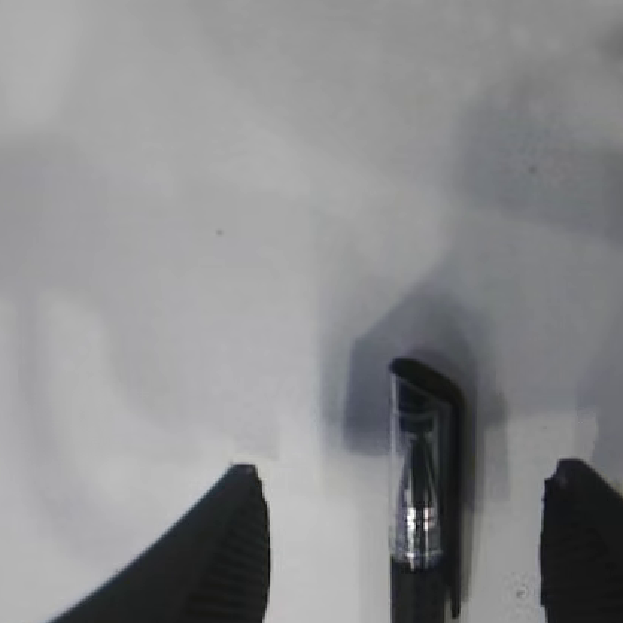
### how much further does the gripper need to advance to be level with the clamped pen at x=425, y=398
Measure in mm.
10

